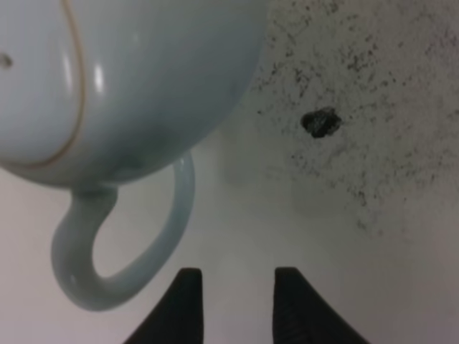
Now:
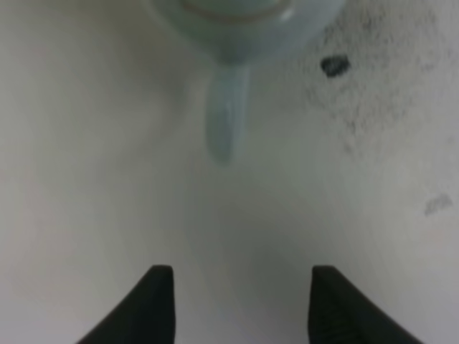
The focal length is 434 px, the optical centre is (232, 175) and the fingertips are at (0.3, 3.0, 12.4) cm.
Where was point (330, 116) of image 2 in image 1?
[329, 185]
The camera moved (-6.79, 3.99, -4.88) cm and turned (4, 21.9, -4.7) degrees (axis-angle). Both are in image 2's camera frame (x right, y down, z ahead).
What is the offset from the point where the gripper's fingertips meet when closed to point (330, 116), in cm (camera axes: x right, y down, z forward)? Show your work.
In image 1: (329, 185)
Lens distortion: small
Corrected for the turn = (329, 185) rotated by (-4, -21.9, 4.7) degrees = (159, 217)
Parallax in x = 159 - 330 = -171 px
Pixels from centre = 159 - 232 = -73 px
Depth = (focal length * move right - pixels from centre * move ahead) / parallax = (434 * (-6.79) - (-73) * (-4.88)) / (-171) = (-2946.86 - 356.24) / (-171) = -3303.1 / (-171) = 19.3 cm
Right of the camera = (x - centre x) * depth / focal length = (330 - 232) * 19.3 / 434 = 4.4 cm
Down from the camera = (y - centre y) * depth / focal length = (116 - 175) * 19.3 / 434 = -2.6 cm
Offset = (right, down, depth) - fingertips = (4.4, -2.6, 19.3) - (0.3, 3.0, 12.4) = (4.1, -5.6, 6.9) cm
Would the fingertips close on that exact spot? no
